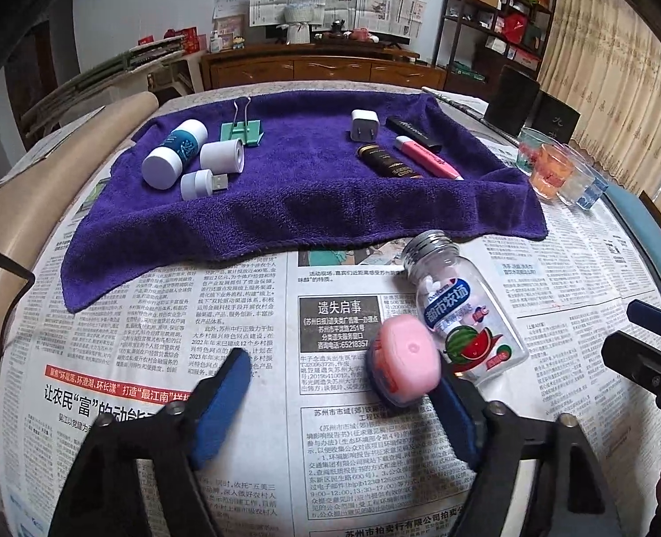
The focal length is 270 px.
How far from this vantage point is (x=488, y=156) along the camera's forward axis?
20.1 centimetres

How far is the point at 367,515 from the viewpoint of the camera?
7.7 centimetres

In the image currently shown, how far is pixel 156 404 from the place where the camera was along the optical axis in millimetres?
100

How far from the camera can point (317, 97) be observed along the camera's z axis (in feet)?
0.894

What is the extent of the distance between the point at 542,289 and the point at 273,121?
1.020 feet

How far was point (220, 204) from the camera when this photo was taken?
0.134 meters

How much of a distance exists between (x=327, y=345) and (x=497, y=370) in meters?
0.079

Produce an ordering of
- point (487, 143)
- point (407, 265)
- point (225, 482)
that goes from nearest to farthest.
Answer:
point (225, 482) → point (407, 265) → point (487, 143)

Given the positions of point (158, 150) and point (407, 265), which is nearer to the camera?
point (407, 265)

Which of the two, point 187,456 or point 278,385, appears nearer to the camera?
point 187,456

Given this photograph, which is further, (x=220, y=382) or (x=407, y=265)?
(x=407, y=265)

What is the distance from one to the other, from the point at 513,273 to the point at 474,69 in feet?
9.065

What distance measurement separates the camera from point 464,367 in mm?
98

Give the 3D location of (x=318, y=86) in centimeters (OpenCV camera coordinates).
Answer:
(-2.4, -33.3, 41.7)

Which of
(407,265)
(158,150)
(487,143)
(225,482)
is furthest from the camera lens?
(487,143)

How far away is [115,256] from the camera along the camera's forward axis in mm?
134

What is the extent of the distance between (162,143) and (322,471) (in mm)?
254

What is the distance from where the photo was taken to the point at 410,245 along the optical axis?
0.136 metres

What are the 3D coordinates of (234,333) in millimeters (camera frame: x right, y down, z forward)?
(-48, 32, 128)

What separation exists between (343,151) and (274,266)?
139 millimetres

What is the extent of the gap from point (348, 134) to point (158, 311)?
0.781ft

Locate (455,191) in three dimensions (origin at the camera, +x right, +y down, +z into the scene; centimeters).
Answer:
(7.9, -5.0, 15.6)

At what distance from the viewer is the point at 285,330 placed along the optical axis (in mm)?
130
